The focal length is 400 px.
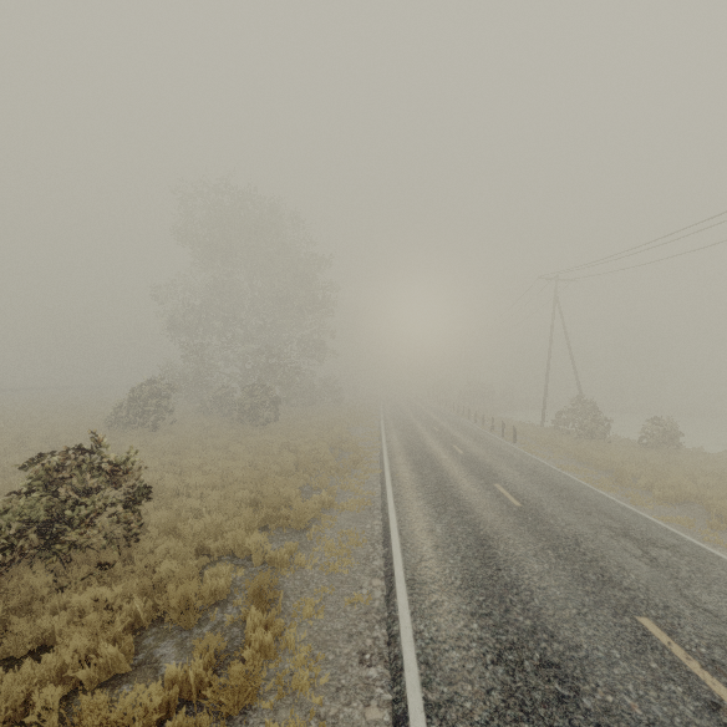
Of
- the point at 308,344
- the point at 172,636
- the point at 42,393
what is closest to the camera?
the point at 172,636

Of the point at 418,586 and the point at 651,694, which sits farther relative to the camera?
the point at 418,586

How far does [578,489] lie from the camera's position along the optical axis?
13.2 metres

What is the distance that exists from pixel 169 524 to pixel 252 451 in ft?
32.7

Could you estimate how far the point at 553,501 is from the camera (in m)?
11.7

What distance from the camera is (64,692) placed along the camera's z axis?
4.86 meters

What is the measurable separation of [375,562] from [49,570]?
5.81 m

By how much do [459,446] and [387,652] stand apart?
1575 cm

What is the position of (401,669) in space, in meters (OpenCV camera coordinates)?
(0.49, 3.89, 4.95)

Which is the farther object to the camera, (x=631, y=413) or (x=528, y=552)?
(x=631, y=413)

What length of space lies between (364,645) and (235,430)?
18.3 metres

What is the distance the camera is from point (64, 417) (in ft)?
82.6

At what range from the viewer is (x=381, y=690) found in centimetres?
473

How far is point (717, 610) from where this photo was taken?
6.15 meters

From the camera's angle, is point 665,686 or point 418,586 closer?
point 665,686

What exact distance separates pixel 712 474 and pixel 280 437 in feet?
61.3

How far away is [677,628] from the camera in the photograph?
565 cm

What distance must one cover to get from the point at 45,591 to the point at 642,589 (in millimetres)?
9785

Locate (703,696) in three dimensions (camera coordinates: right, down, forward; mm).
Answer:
(3943, 3865, 4387)

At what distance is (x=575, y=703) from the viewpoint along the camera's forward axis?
14.1ft

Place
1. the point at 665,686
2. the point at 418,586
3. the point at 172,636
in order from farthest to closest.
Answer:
1. the point at 418,586
2. the point at 172,636
3. the point at 665,686

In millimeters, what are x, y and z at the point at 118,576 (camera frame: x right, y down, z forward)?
(-4614, 4062, 7619)
